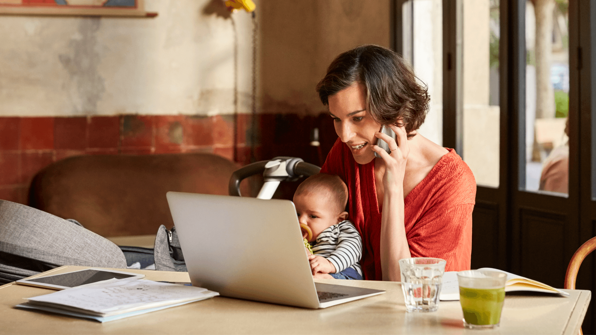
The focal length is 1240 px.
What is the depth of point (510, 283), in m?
2.613
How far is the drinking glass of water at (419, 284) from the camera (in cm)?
252.4
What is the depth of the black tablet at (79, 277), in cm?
282.5
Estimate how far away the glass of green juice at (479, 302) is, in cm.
242.3
